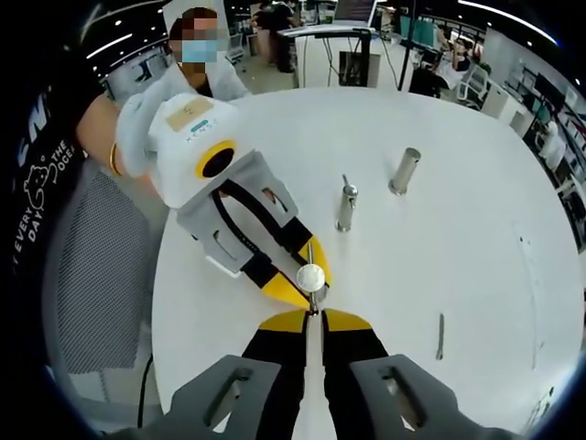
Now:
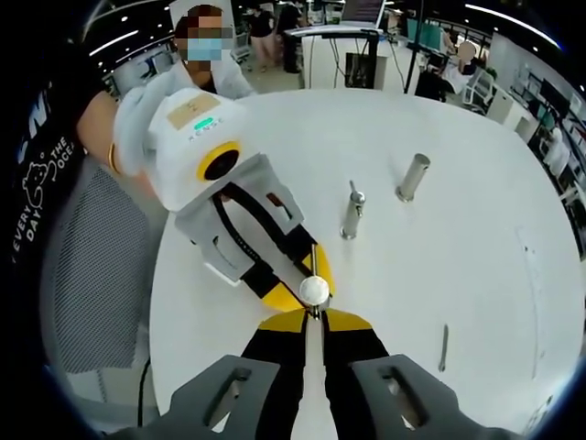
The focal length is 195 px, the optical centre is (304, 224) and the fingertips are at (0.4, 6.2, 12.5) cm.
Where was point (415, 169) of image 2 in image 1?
[407, 163]
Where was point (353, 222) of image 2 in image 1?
[348, 214]
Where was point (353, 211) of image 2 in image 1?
[347, 203]
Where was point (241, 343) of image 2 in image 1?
[242, 342]
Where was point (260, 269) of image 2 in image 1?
[259, 260]
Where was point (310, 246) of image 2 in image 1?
[306, 237]
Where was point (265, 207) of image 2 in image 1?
[262, 202]
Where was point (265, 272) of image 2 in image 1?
[264, 263]
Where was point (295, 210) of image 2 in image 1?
[290, 203]
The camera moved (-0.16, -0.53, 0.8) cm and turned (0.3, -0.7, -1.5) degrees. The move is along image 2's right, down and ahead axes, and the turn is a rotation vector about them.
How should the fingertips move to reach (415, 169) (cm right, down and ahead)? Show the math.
In image 1: (407, 163)
Lens distortion: too large to triangulate
Depth ≈ 18.2 cm
Right of the camera ≈ 12.1 cm
Down from the camera ≈ -5.9 cm
From the fingertips = (right, down, depth) - fingertips = (12.1, -5.9, 18.2) - (0.4, 6.2, 12.5) = (11.7, -12.1, 5.7) cm
Between the fingers? no
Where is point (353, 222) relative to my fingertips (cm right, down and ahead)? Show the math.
In image 1: (348, 214)
Lens distortion: small
With the camera's turn undone = (348, 214) rotated by (-0.3, 0.7, 1.5) degrees = (351, 216)
Disparity in y = 216 - 222 = -6 px, too small to triangulate
Depth ≈ 17.4 cm
Right of the camera = (x - centre x) × depth / focal length = (353 - 304) × 17.4 / 195 = 4.4 cm
Down from the camera = (y - centre y) × depth / focal length = (222 - 224) × 17.4 / 195 = -0.2 cm
From the fingertips = (right, down, depth) - fingertips = (4.4, -0.2, 17.4) - (0.4, 6.2, 12.5) = (4.0, -6.4, 4.9) cm
Between the fingers? no
